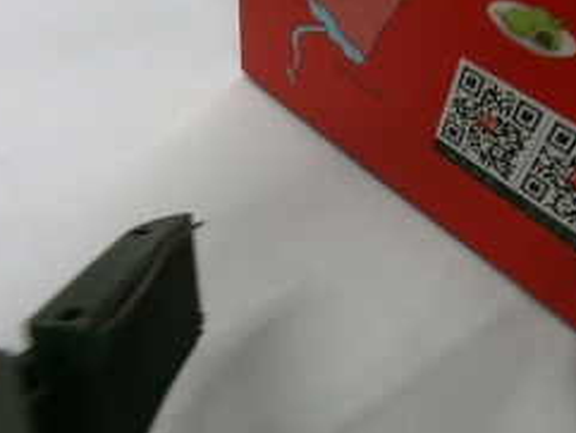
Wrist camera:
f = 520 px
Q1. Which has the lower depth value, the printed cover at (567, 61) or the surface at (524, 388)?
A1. I'd say the printed cover at (567, 61).

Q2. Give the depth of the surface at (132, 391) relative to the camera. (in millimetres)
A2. The depth is 72 millimetres.

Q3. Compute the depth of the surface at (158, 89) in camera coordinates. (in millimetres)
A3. Approximately 163 millimetres.

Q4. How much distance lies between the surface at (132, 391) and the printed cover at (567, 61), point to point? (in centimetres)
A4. About 8.5 centimetres apart.

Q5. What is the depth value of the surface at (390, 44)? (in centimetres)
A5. Close to 11.0 centimetres.

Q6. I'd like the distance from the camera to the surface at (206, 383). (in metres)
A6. I'd estimate 0.112 metres.

